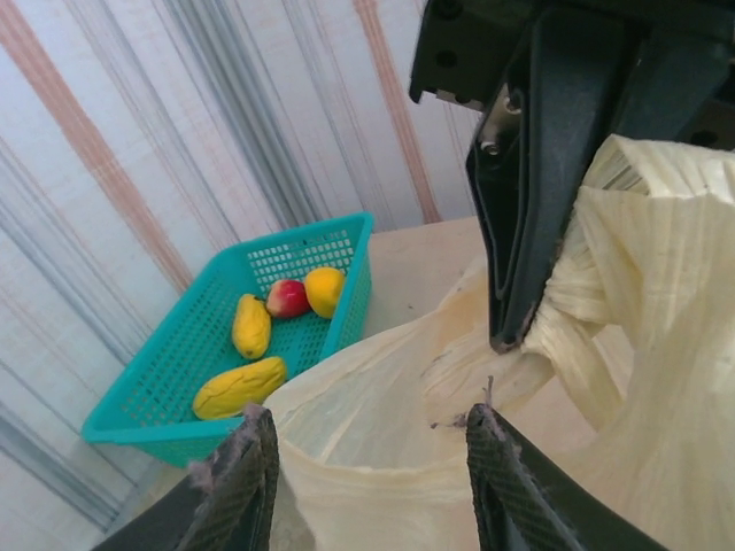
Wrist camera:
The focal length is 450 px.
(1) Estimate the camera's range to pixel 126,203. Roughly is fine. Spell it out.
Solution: fifty-six centimetres
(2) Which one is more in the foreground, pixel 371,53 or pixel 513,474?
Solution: pixel 513,474
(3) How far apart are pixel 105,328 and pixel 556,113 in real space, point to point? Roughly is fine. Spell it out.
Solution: fifty-five centimetres
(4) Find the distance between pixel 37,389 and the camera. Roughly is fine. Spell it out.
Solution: forty-four centimetres
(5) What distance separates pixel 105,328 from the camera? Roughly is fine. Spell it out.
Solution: fifty-two centimetres
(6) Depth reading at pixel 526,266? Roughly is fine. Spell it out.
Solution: ten centimetres
